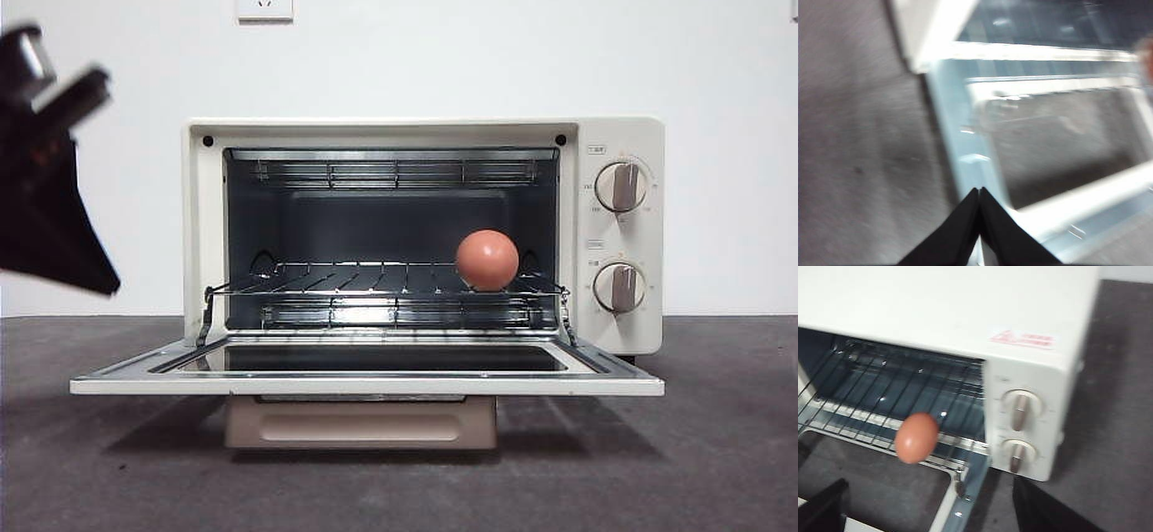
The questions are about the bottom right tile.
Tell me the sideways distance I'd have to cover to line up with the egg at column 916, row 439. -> 0.016m to the left.
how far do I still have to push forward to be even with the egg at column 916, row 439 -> 0.228m.
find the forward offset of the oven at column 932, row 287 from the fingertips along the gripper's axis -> 0.279m.
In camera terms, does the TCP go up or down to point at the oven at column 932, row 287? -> Up.
